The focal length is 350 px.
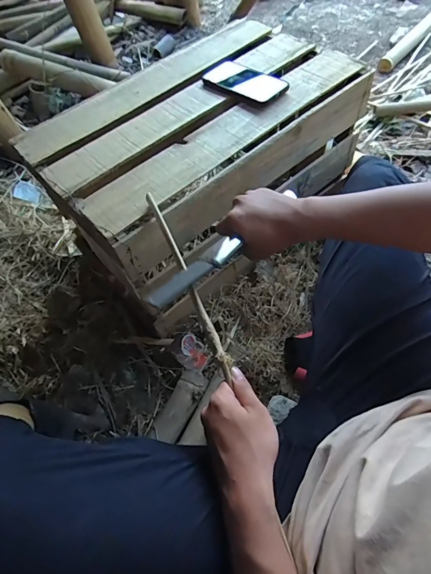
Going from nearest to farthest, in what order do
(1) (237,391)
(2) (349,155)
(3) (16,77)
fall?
(1) (237,391) → (2) (349,155) → (3) (16,77)

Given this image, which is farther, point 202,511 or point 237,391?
point 237,391

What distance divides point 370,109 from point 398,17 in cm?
75.9

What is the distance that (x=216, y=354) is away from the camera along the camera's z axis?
1.344ft

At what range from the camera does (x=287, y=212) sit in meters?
0.451

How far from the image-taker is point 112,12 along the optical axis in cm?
172.2

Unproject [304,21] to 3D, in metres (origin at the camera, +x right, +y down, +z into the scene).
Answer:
(0.411, -1.224, 1.638)

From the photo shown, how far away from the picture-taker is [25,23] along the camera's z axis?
1.559m

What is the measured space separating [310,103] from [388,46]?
3.565 feet

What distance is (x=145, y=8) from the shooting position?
1607 millimetres

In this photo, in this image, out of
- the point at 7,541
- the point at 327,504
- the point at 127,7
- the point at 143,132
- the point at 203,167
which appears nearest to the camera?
the point at 7,541

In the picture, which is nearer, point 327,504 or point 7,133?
point 327,504

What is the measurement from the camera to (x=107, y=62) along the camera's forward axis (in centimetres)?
147.2

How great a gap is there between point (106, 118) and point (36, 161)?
6.00 inches

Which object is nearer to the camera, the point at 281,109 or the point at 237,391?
the point at 237,391

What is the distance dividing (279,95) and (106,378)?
660 mm

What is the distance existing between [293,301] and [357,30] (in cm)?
138.0

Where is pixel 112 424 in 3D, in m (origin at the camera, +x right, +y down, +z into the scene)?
(-0.211, 0.282, 0.720)

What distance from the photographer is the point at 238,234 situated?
471mm

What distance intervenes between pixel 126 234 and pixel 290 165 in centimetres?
34.1

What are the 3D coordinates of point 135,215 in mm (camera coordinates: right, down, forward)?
(-117, -106, 521)

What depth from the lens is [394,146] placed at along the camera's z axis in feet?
3.288

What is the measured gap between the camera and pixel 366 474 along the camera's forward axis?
307 millimetres
